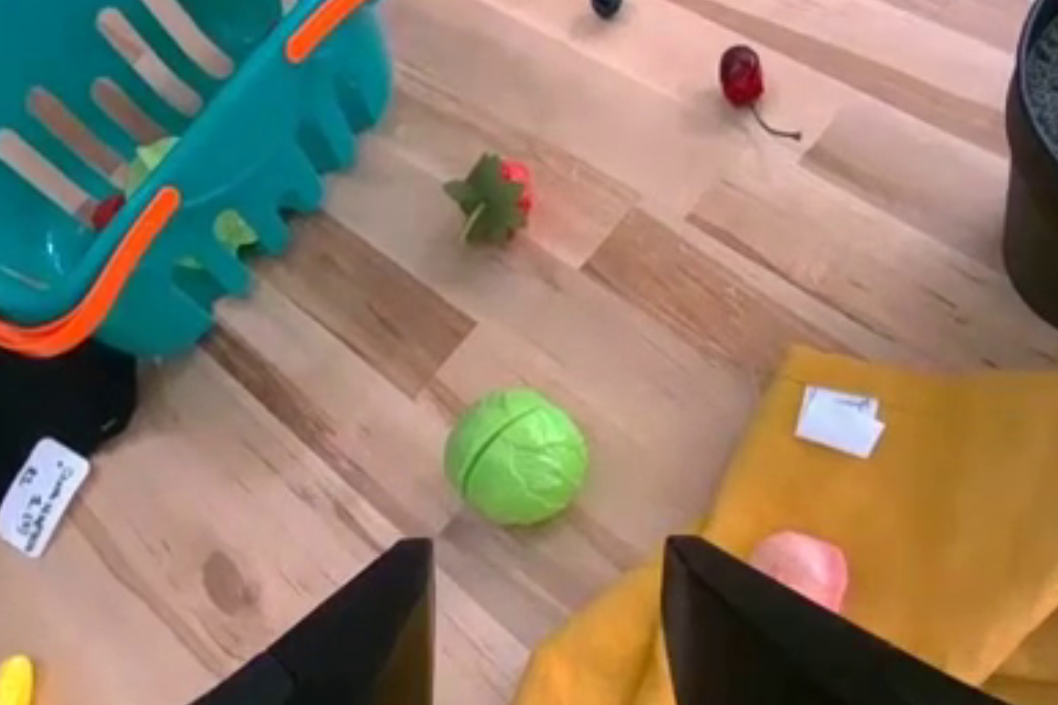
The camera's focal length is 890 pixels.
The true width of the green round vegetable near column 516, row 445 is 50 mm.
